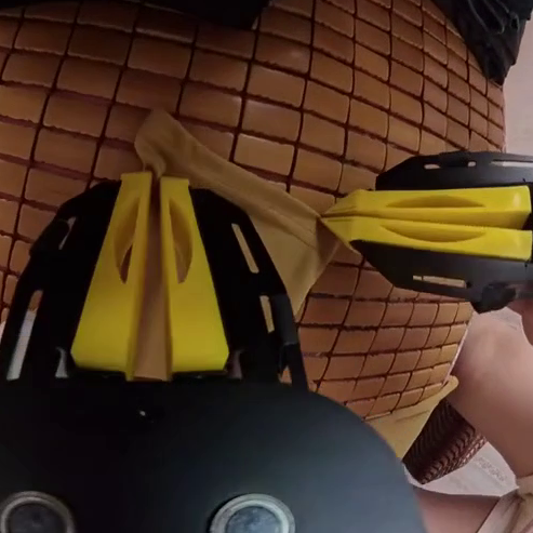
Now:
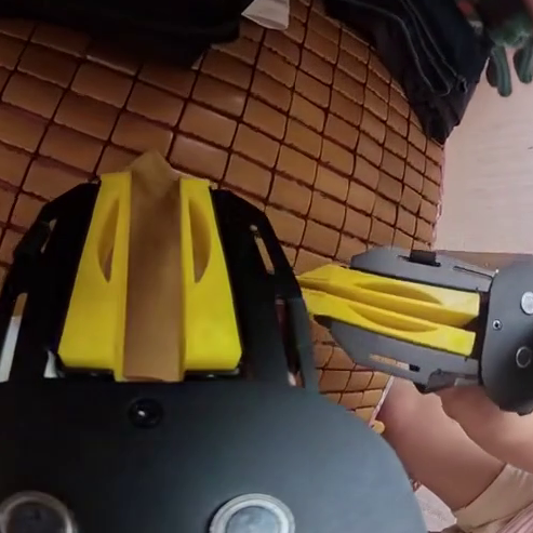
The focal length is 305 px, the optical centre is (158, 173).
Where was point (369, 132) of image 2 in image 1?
[432, 77]
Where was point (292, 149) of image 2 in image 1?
[362, 102]
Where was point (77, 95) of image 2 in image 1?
[135, 71]
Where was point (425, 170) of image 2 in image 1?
[488, 113]
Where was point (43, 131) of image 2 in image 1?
[106, 113]
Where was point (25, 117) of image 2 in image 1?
[85, 101]
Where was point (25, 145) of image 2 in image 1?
[89, 130]
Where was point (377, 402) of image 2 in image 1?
[454, 354]
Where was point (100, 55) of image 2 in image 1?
[152, 26]
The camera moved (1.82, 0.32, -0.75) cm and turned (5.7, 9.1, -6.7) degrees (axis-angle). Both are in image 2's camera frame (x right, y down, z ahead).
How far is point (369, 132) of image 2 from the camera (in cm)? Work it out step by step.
In image 1: (432, 77)
Lens distortion: too large to triangulate
Estimated depth ≈ 26.4 cm
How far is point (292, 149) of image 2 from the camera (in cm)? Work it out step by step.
In image 1: (362, 102)
Lens distortion: too large to triangulate
Estimated depth ≈ 24.0 cm
